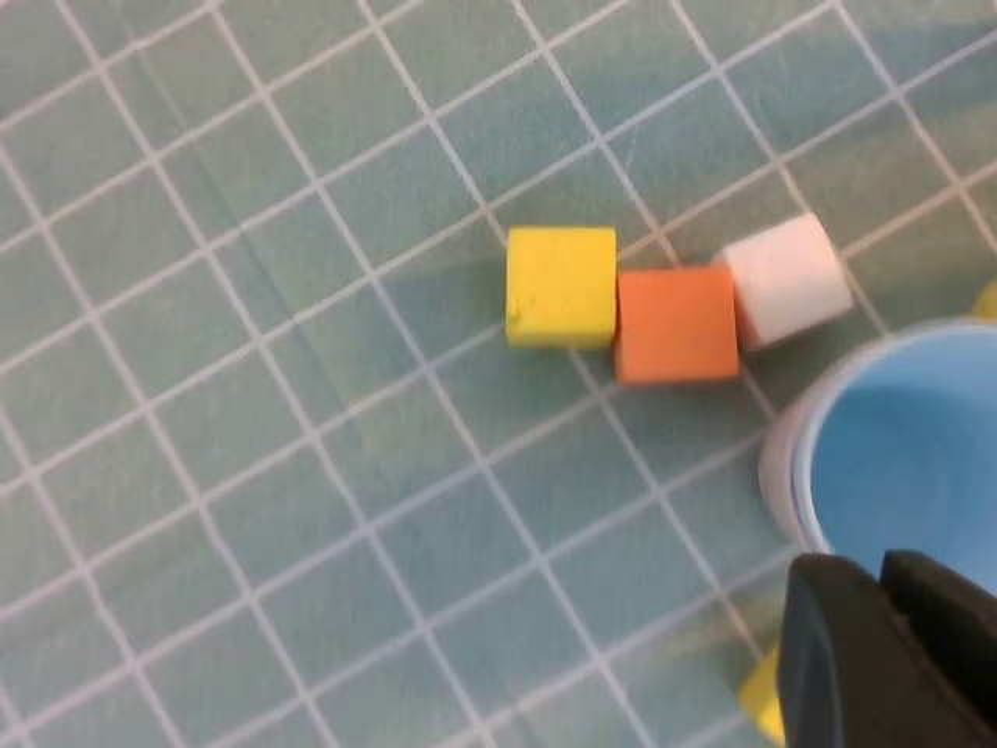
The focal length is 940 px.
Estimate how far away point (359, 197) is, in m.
0.364
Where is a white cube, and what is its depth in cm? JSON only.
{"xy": [784, 281], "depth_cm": 30.9}
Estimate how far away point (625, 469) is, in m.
0.343
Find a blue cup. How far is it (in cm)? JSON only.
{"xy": [905, 454], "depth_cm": 31.3}
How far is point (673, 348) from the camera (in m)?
0.308
